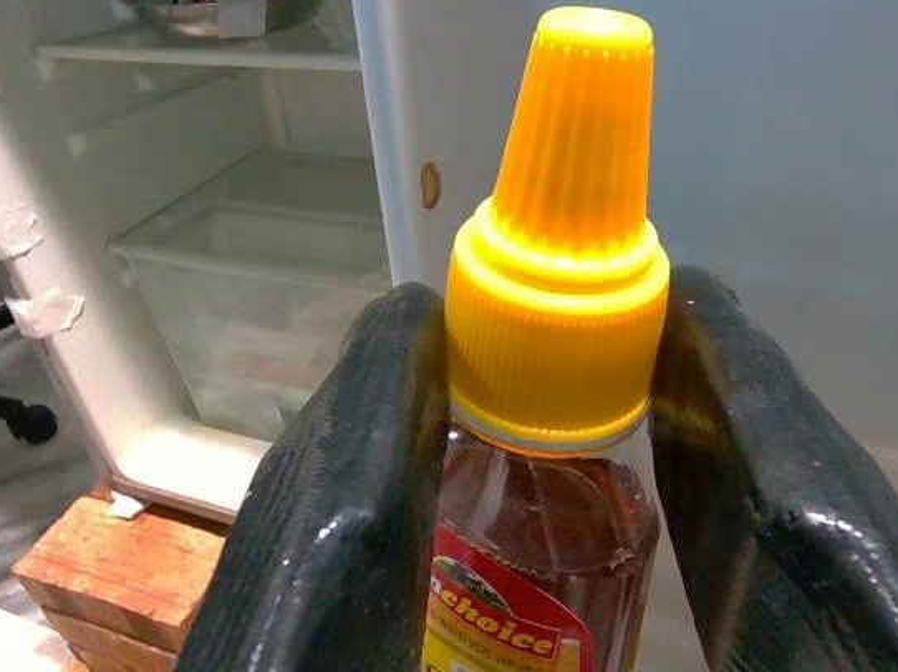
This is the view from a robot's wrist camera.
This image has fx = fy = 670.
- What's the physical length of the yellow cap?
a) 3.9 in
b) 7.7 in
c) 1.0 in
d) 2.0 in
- d
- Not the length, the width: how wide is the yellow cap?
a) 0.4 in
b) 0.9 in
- b
